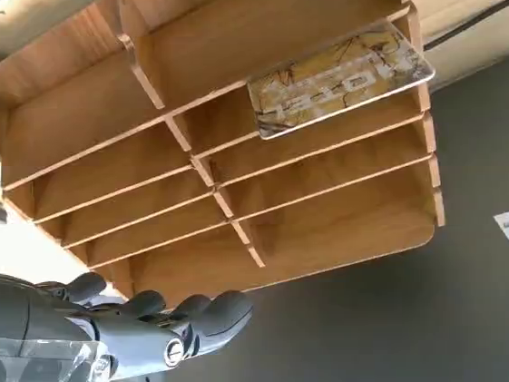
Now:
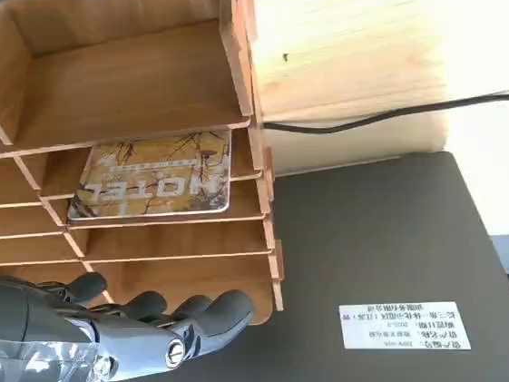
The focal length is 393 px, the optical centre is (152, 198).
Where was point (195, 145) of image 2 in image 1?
[360, 45]
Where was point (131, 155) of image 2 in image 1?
[294, 75]
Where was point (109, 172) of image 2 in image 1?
[281, 94]
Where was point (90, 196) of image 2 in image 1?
[275, 116]
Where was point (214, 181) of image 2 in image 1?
[405, 61]
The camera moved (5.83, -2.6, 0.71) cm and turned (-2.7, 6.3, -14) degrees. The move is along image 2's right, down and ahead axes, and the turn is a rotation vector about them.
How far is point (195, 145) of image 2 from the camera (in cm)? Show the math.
In image 1: (360, 45)
Lens distortion: small
Without the rotation = (360, 45) rotated by (2.7, -6.3, 14) degrees = (342, 81)
Disparity in x = 342 - 195 = 147 px
Pixels from centre = 342 - 152 = 190 px
Depth = (focal length * move right - pixels from centre * move ahead) / disparity = (393 * 5.83 - 190 * 0.71) / 147 = (2291.19 - 134.9) / 147 = 2156.29 / 147 = 14.7 cm
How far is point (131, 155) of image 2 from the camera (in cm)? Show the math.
In image 1: (294, 75)
Lens distortion: small
Without the rotation = (294, 75) rotated by (2.7, -6.3, 14) degrees = (276, 92)
Disparity in x = 276 - 131 = 145 px
Pixels from centre = 276 - 152 = 124 px
Depth = (focal length * move right - pixels from centre * move ahead) / disparity = (393 * 5.83 - 124 * 0.71) / 145 = (2291.19 - 88.04) / 145 = 2203.15 / 145 = 15.2 cm
